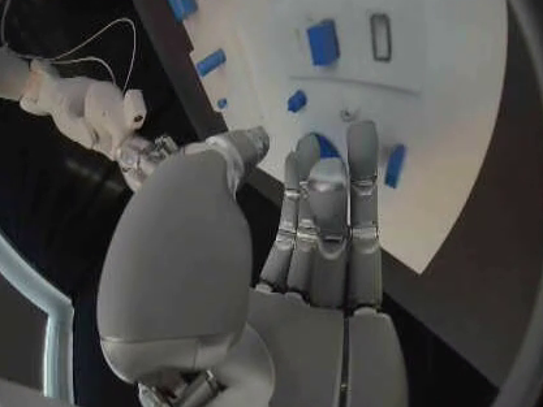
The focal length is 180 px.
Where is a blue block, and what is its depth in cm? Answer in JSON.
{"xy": [322, 38], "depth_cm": 9.0}
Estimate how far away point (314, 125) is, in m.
0.176
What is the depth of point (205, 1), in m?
0.174
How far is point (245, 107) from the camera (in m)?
0.254
